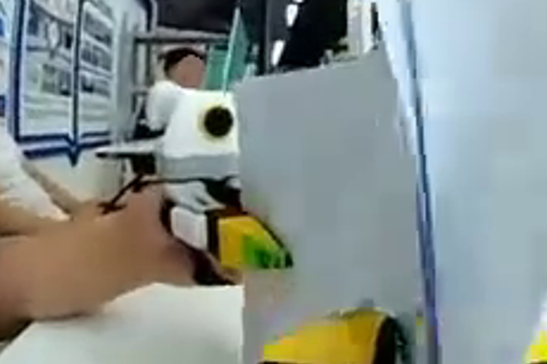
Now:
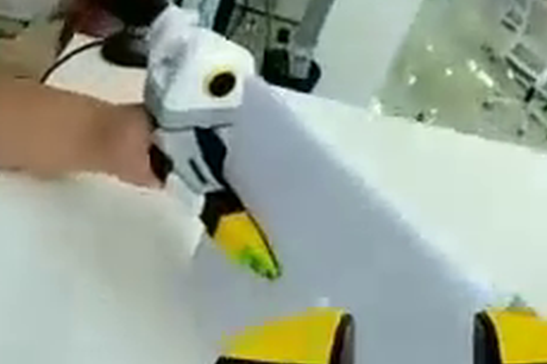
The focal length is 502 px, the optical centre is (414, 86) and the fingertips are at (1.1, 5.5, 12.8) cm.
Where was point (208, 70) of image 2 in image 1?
[199, 106]
